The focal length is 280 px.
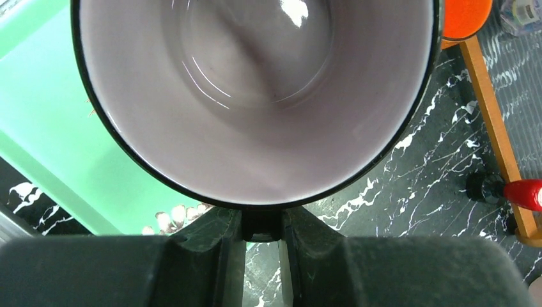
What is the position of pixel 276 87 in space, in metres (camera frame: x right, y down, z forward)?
(0.005, -0.033, 0.133)

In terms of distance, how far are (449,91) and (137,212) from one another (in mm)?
400

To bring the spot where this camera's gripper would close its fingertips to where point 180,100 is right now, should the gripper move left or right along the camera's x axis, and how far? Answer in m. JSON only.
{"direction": "left", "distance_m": 0.032}

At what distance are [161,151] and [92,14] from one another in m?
0.044

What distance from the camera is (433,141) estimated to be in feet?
1.151

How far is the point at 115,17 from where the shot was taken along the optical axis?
0.284 ft

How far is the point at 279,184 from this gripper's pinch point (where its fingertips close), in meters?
0.053

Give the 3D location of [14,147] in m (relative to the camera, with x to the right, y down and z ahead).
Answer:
(-0.233, -0.008, 0.253)

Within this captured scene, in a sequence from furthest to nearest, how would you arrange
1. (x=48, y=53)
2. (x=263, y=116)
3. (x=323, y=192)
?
(x=48, y=53) → (x=263, y=116) → (x=323, y=192)

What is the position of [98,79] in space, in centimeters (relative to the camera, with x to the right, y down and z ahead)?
(-5.0, -2.3, 8.2)

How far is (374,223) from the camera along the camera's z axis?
1.109 ft

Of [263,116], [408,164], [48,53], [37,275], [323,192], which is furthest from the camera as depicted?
[408,164]

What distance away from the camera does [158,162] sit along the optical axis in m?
0.090

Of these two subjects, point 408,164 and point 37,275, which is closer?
point 37,275

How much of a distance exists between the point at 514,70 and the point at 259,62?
16.63 inches

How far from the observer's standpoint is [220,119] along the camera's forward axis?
0.120m

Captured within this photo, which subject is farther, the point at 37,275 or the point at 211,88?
the point at 211,88

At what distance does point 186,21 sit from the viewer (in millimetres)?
121

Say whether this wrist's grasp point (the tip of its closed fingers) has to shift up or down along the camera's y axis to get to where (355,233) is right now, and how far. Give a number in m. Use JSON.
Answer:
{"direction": "down", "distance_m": 0.076}

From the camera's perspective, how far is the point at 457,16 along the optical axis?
0.251 m

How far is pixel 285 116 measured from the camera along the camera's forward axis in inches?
4.88

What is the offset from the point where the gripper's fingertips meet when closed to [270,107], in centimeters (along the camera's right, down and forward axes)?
(0.5, -4.1, -1.8)

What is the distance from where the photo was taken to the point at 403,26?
0.084 meters

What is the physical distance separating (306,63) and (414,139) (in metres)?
0.274

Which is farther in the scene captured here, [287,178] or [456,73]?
[456,73]

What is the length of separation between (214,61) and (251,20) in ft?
0.083
